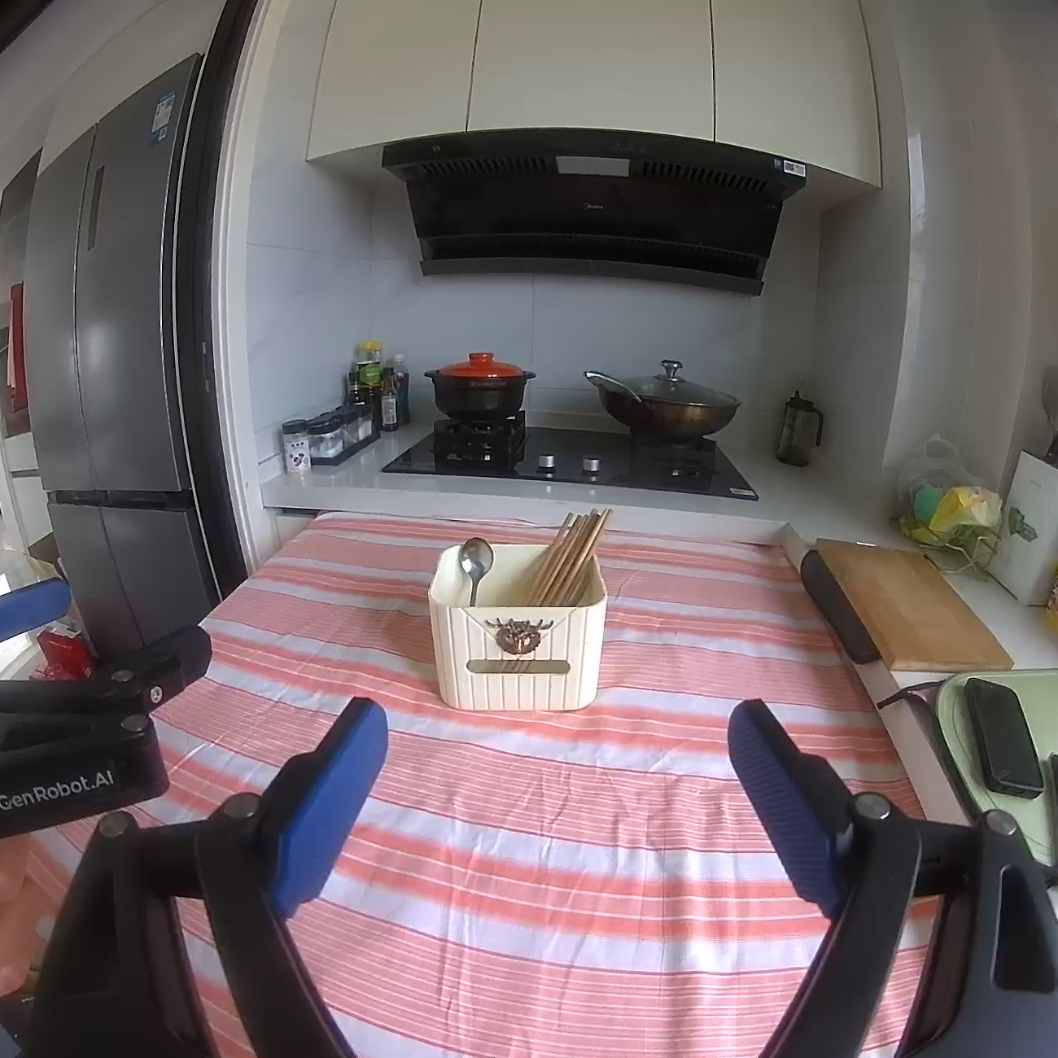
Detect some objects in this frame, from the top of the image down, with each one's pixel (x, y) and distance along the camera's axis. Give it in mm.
- black range hood: [566, 201], 945 mm
- metal spoon: [476, 558], 533 mm
- wooden chopstick: [574, 584], 528 mm
- wooden cutting board: [915, 619], 515 mm
- white plastic basket: [496, 653], 455 mm

